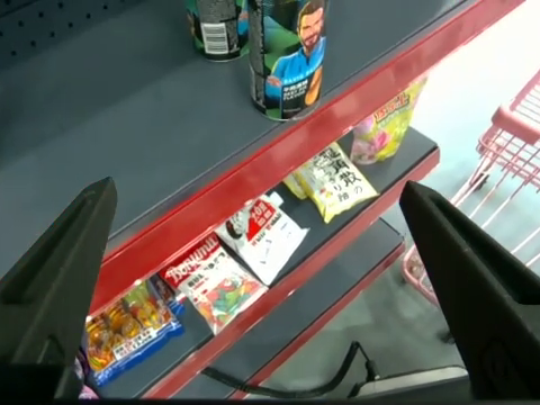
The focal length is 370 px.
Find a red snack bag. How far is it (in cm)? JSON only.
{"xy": [205, 275], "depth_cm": 67.6}
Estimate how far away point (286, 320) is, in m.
1.05
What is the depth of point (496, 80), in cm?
159.8
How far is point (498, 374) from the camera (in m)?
0.08
